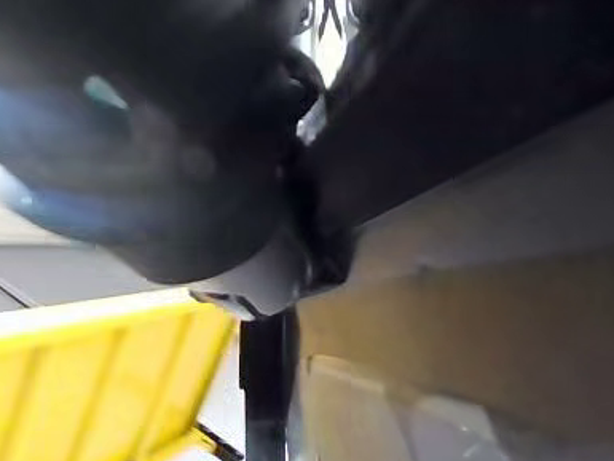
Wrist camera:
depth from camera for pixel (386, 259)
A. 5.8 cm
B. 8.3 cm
B
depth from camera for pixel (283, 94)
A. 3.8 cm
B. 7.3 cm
B
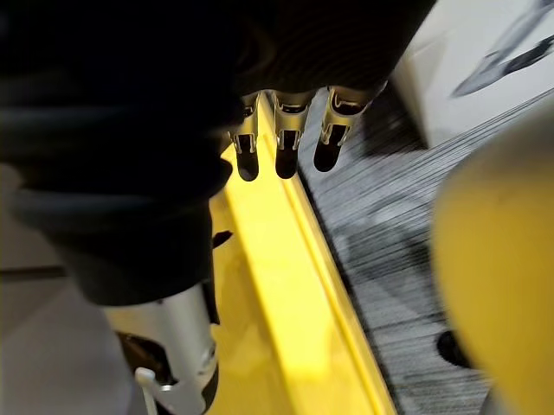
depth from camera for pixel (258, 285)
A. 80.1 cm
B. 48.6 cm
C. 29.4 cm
B
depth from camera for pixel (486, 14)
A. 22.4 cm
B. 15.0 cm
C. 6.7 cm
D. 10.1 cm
A
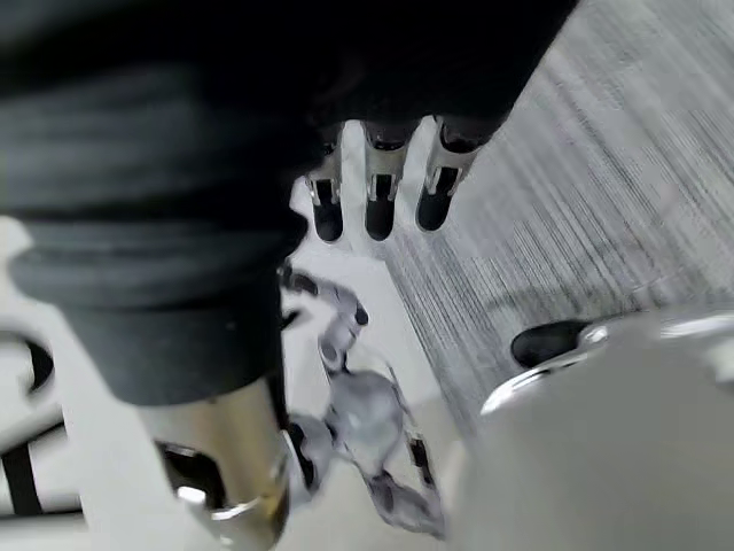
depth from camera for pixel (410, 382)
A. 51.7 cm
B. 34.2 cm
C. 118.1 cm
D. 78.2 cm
A
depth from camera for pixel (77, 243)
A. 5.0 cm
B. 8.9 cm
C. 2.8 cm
A
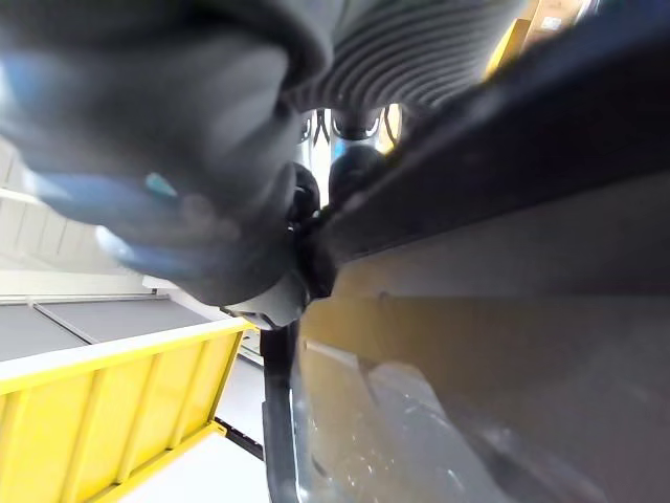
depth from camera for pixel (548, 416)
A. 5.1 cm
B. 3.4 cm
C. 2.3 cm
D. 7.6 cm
A
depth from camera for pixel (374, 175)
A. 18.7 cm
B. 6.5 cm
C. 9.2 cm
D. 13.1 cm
B
